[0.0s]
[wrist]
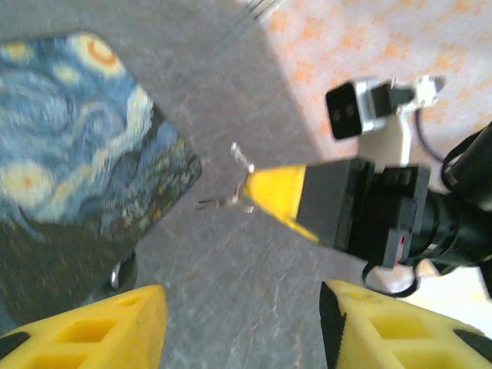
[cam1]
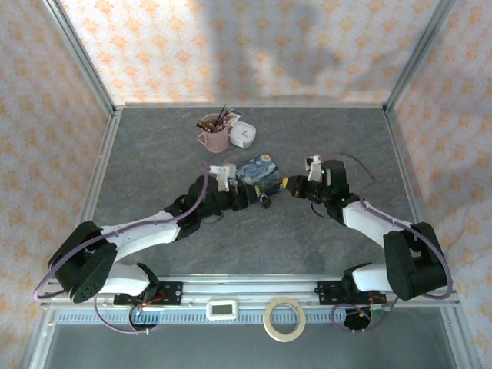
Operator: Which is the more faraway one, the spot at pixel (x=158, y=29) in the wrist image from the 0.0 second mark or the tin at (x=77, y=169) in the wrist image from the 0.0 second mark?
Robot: spot at pixel (x=158, y=29) in the wrist image from the 0.0 second mark
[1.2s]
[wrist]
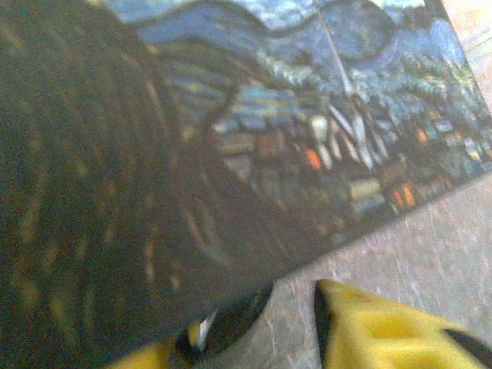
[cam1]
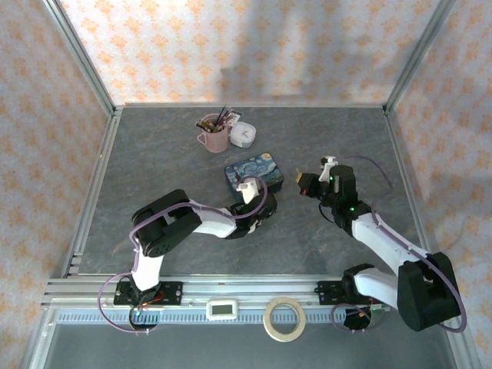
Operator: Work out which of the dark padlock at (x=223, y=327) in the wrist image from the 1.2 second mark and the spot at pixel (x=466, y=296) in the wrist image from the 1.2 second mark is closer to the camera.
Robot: dark padlock at (x=223, y=327) in the wrist image from the 1.2 second mark
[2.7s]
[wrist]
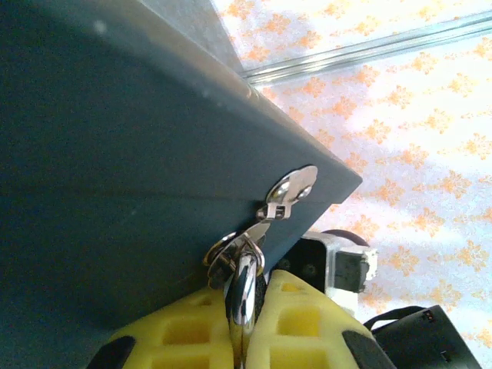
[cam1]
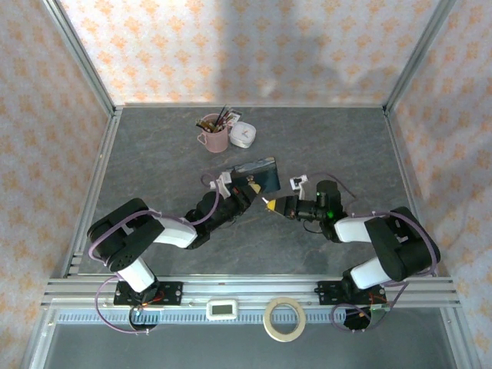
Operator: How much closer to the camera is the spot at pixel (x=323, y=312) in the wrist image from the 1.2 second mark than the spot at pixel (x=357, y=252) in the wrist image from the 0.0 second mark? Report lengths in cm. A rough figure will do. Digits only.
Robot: 12
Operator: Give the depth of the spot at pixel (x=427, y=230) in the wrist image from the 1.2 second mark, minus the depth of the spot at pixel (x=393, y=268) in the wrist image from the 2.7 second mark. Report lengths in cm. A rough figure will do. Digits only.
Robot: -41
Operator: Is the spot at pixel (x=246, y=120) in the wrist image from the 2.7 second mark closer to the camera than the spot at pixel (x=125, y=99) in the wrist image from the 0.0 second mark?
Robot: yes
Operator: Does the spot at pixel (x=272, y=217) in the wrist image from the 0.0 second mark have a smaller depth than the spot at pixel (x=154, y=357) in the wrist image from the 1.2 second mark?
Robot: no
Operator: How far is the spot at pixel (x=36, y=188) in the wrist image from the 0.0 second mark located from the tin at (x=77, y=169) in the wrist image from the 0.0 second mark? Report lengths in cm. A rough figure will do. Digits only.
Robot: 2
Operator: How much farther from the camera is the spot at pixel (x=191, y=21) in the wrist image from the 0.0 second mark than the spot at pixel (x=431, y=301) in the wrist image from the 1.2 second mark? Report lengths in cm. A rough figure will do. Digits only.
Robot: 29
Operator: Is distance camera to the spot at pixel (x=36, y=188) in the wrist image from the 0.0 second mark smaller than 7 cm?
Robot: no
